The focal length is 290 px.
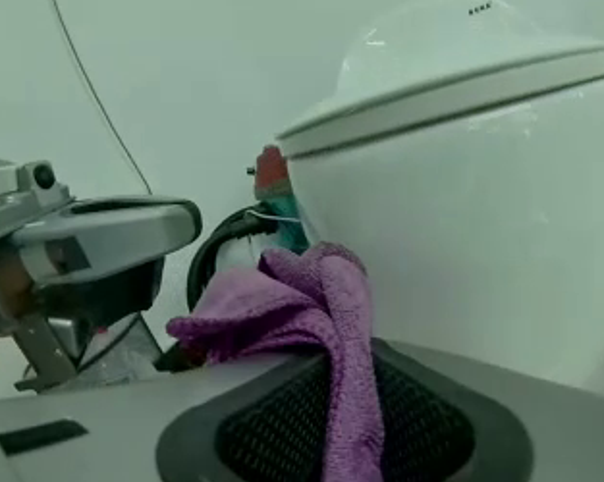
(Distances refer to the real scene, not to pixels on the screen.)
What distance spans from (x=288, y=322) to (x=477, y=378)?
0.214ft

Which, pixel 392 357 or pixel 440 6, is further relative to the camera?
pixel 440 6

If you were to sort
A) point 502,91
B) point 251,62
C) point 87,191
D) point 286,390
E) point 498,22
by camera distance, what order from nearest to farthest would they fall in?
point 286,390, point 502,91, point 498,22, point 87,191, point 251,62

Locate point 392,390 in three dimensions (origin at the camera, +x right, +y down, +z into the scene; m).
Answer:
(0.028, 0.050, 0.089)

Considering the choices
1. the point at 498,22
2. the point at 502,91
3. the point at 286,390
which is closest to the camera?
the point at 286,390

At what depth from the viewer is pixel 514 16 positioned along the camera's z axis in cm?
34.6

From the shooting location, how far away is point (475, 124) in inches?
4.57

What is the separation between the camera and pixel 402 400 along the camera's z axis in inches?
3.30

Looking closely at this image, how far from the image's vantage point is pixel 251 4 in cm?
89.0

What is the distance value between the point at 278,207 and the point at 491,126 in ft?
2.070

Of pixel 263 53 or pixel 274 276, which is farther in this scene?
pixel 263 53

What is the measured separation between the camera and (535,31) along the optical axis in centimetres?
32.9

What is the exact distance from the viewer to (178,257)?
2.472 feet

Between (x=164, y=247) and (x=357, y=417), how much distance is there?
0.444ft

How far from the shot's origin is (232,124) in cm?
90.8

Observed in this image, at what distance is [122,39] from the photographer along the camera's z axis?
59.9 cm

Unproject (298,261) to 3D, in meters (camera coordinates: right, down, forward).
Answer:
(-0.002, 0.009, 0.126)

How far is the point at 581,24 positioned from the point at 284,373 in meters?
1.053

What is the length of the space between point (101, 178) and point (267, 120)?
63.9cm

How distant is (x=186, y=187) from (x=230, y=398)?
78.0 cm

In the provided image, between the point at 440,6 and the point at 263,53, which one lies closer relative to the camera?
the point at 440,6

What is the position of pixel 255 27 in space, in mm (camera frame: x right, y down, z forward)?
(-203, -794, 931)

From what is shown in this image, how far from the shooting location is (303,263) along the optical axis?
0.406ft
